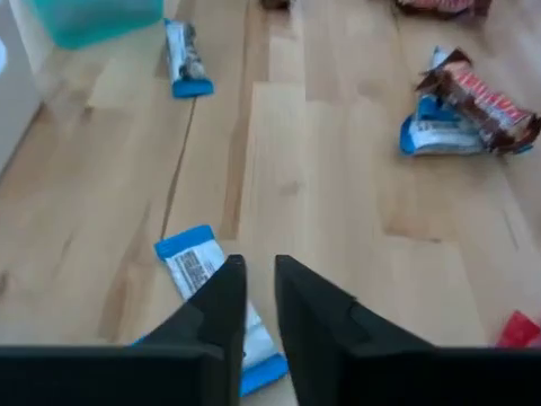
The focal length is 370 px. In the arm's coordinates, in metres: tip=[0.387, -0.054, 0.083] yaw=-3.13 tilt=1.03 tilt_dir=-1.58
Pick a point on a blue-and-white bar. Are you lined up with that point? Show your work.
Blue-and-white bar: pixel (192, 261)
Going straight down, the gripper lands at: (244, 358)
Gap right in the picture ~ -0.028 m
Gap up in the picture ~ 0.048 m
Picture right, in the arm's axes = (cos(yaw), sin(yaw)) = (cos(-3.13), sin(-3.13)) = (-1.000, -0.012)
Picture up, in the arm's axes = (-sin(yaw), cos(yaw)) = (0.012, -1.000)
Move = gap right * picture right + gap up * picture up = -0.028 * (-1.000, -0.012) + 0.048 * (0.012, -1.000) = (0.029, -0.048) m
Goal = tip + move = (0.387, -0.054) + (0.029, -0.048) = (0.416, -0.102) m
Length of the move = sqrt(0.029**2 + (-0.048)**2) = 0.056 m
Lined up (within 0.02 m)? 0.056 >= 0.02, so no
